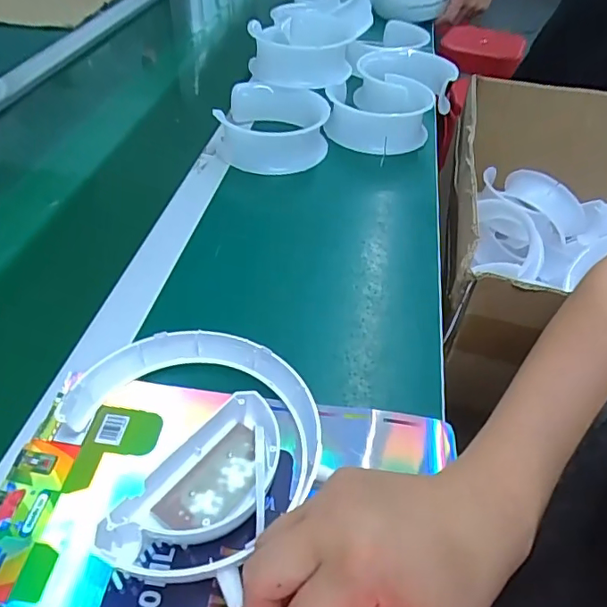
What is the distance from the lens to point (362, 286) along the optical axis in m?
0.480

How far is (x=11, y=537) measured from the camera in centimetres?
30.2

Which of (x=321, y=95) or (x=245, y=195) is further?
(x=321, y=95)

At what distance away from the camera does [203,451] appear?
34.5cm

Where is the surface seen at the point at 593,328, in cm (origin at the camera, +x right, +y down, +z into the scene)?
(17.6, 1.5, 31.4)

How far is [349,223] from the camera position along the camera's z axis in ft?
1.835

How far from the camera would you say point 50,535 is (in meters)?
0.308

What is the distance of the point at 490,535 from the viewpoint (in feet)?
0.757

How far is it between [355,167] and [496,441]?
0.449 meters

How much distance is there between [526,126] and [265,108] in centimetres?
40.7

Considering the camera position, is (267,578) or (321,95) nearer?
(267,578)

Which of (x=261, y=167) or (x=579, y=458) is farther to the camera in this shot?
(x=261, y=167)

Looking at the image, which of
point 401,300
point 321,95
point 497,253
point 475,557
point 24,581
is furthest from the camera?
point 497,253

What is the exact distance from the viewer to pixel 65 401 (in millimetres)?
346

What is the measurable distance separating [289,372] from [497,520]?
17.1 cm

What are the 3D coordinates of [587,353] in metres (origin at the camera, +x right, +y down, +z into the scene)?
(0.167, 0.030, 0.304)

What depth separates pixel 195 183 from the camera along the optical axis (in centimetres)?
60.9

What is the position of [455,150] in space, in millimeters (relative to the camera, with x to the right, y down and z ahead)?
(210, -212, 716)

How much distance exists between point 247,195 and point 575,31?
2.656 feet

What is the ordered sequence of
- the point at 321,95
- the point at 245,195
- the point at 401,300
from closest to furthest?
the point at 401,300, the point at 245,195, the point at 321,95

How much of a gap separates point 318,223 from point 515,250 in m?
0.412

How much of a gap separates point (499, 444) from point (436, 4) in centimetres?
98.0

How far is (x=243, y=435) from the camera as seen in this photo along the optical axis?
1.163 feet
